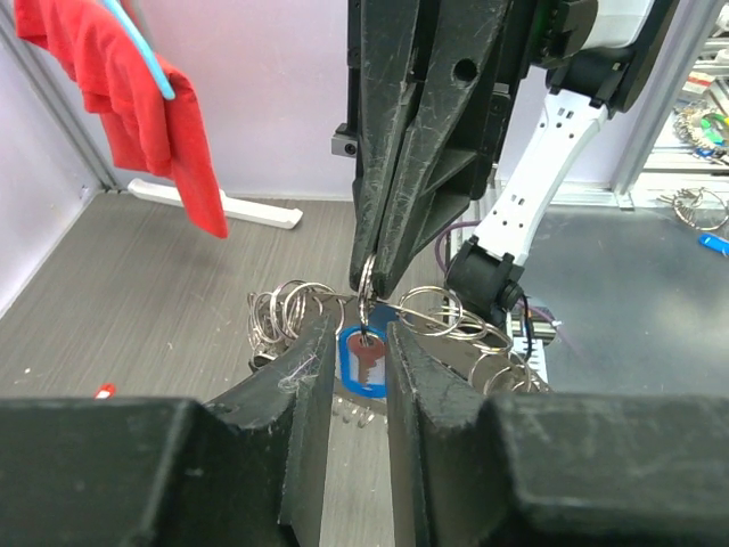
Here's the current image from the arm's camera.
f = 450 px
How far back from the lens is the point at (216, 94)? 759 millimetres
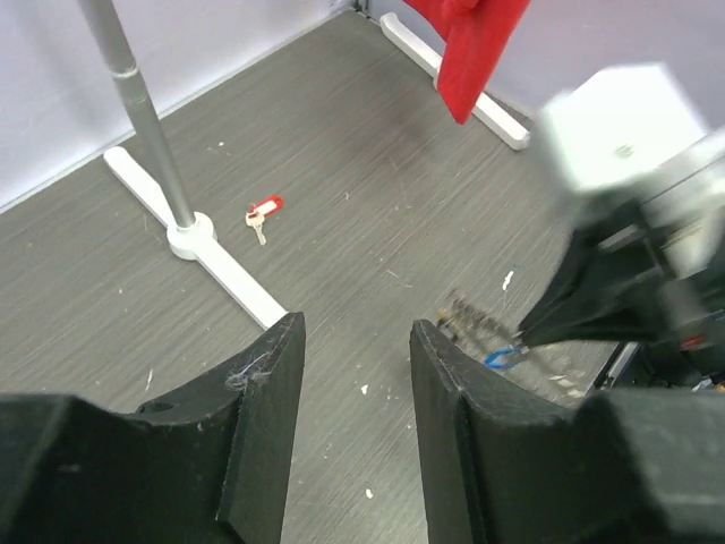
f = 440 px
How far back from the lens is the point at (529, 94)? 761 millimetres
